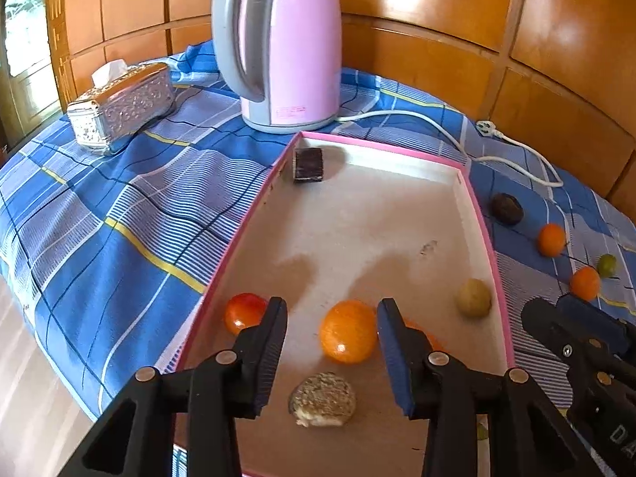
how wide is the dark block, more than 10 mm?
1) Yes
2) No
1)
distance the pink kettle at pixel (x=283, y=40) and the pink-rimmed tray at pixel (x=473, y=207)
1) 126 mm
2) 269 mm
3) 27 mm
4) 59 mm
2)
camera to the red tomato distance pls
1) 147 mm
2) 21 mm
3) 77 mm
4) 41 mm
1)
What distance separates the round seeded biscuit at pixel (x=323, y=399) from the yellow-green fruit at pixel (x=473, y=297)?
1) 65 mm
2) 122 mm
2)
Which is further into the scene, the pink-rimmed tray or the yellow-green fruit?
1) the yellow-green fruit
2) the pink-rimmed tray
2)
